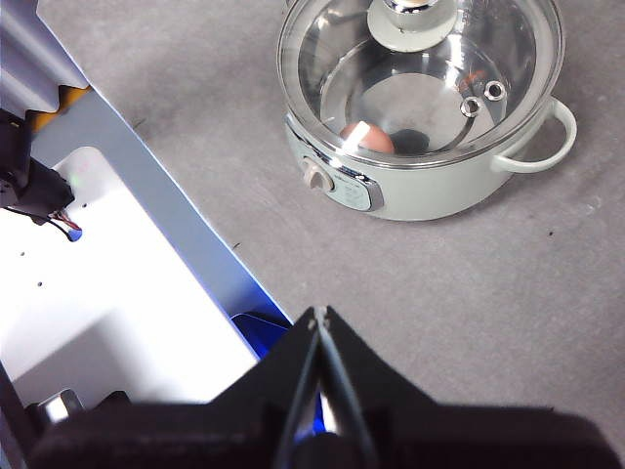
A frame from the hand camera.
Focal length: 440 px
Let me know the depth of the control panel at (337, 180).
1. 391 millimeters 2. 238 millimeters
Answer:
1
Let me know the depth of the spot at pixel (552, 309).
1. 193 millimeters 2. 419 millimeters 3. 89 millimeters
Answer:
2
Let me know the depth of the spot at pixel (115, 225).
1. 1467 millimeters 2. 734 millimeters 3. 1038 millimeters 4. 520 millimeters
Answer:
4
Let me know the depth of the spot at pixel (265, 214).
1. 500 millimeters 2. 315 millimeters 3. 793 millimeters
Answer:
1
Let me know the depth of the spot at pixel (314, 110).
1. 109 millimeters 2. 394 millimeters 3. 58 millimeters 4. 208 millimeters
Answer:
2
